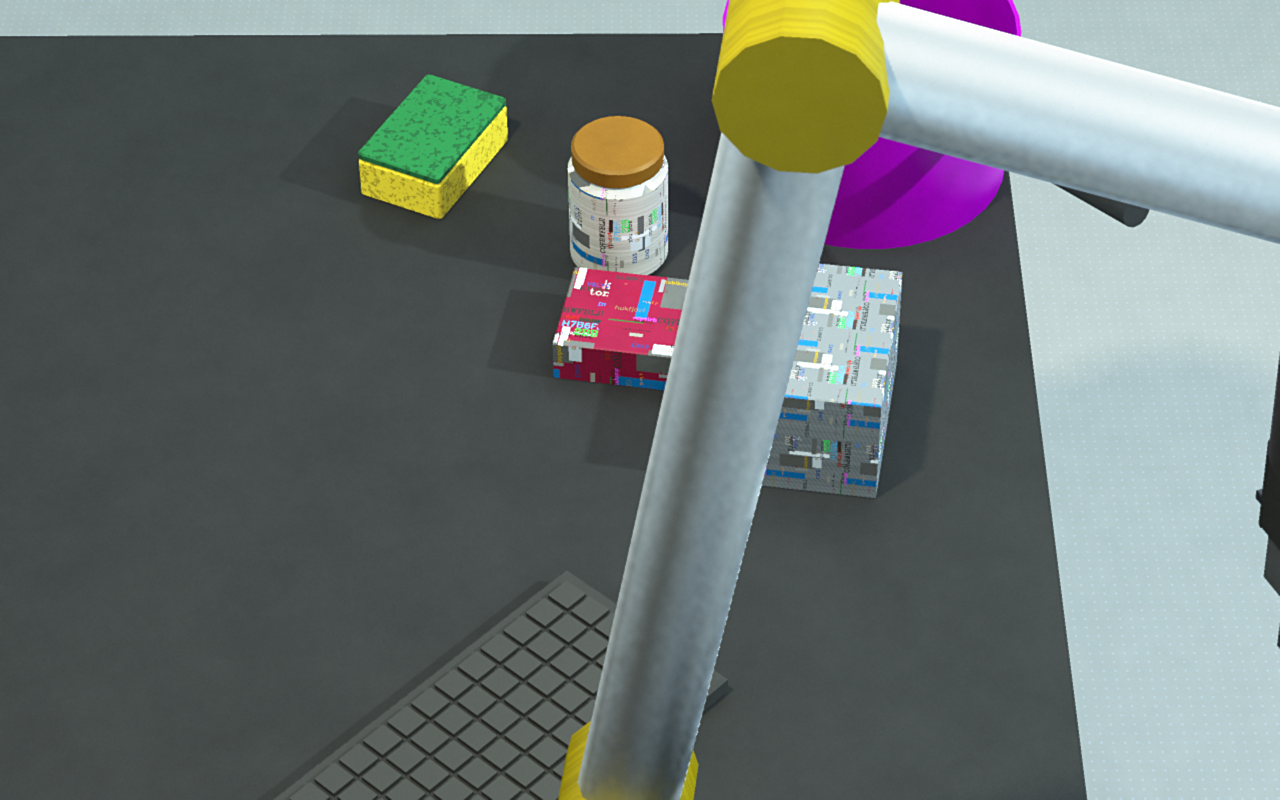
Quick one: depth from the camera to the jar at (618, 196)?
2.1 m

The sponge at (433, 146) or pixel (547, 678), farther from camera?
the sponge at (433, 146)

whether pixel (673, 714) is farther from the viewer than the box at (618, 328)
no

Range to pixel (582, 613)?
1.9 m

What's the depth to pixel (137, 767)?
1.8 m

